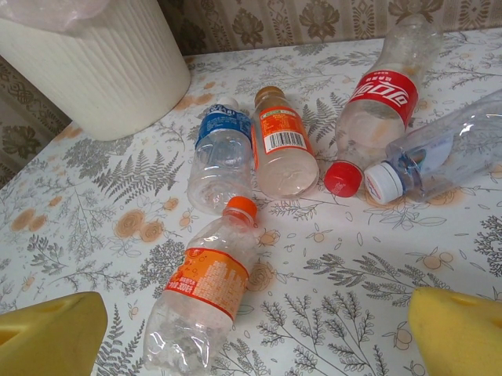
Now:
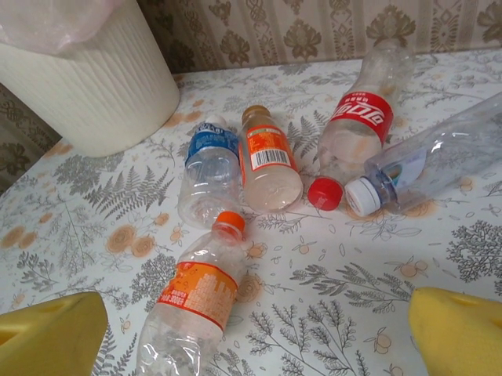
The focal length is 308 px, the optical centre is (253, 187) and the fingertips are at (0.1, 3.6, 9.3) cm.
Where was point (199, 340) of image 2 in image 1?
[208, 329]
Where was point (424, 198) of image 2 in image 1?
[451, 185]
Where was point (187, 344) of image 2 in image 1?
[196, 333]
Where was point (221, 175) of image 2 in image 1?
[233, 159]
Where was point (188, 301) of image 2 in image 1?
[197, 289]
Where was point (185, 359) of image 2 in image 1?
[193, 348]
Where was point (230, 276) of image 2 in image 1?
[241, 263]
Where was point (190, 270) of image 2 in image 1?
[199, 257]
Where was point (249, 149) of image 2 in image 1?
[263, 131]
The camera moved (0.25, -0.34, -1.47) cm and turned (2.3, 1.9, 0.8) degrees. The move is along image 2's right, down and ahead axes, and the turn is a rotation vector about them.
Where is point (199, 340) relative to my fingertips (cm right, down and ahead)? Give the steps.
In image 1: (208, 329)
Lens distortion: small
Without the rotation = (208, 329) rotated by (-2.3, -1.9, -0.8) degrees = (199, 346)
Shift in y = 346 - 340 = 6 px, too small to triangulate
Depth by eye ≈ 21.8 cm
Right of the camera = (x - centre x) · depth / focal length = (199 - 253) · 21.8 / 308 = -3.8 cm
Down from the camera = (y - centre y) · depth / focal length = (340 - 187) · 21.8 / 308 = 10.8 cm
Offset = (right, down, depth) - fingertips = (-3.8, 10.8, 21.8) - (0.1, 3.6, 9.3) = (-3.9, 7.2, 12.5) cm
Between the fingers? no
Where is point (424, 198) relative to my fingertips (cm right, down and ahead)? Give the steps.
In image 1: (451, 185)
Lens distortion: small
Without the rotation = (451, 185) rotated by (-2.3, -1.9, -0.8) degrees = (437, 195)
Shift in x = 437 - 424 = 13 px
Pixels from centre = 437 - 253 = 184 px
Depth = (focal length · move right - pixels from centre · move ahead) / shift = (308 · 0.25 - 184 · (-1.47)) / 13 = (77 - (-270.48)) / 13 = 347.48 / 13 = 26.7 cm
Right of the camera ≈ 15.1 cm
Down from the camera ≈ 1.0 cm
Offset = (right, down, depth) - fingertips = (15.1, 1.0, 26.7) - (0.1, 3.6, 9.3) = (15.0, -2.6, 17.4) cm
Between the fingers? no
